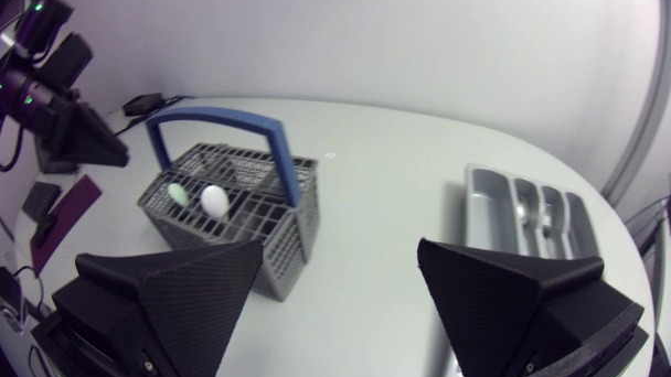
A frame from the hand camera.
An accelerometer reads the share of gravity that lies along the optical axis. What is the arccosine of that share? 47°.
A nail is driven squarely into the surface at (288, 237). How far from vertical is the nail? 87°.
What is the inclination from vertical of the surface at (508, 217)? 6°.
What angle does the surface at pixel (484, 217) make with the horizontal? 1°.
